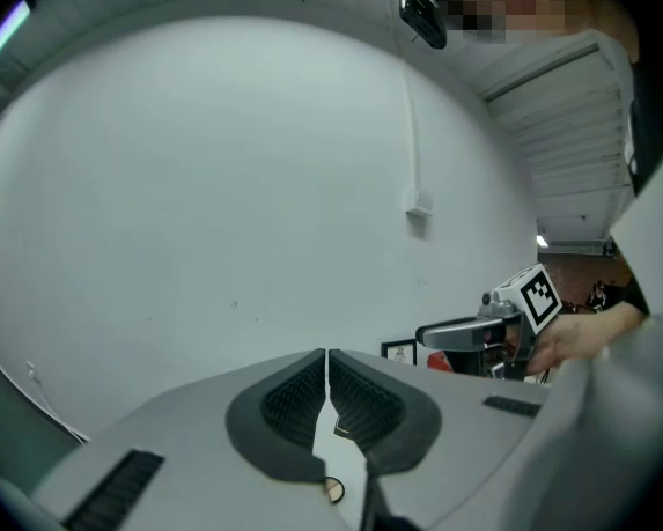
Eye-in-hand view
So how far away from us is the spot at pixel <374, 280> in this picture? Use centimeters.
51.8 cm
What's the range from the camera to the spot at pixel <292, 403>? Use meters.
0.068 m
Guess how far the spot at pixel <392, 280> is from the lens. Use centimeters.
54.0 cm
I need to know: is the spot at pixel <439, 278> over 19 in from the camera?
Yes
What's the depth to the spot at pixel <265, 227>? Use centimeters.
41.0 cm
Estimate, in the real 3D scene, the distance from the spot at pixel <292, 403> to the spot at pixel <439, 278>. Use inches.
27.3 in
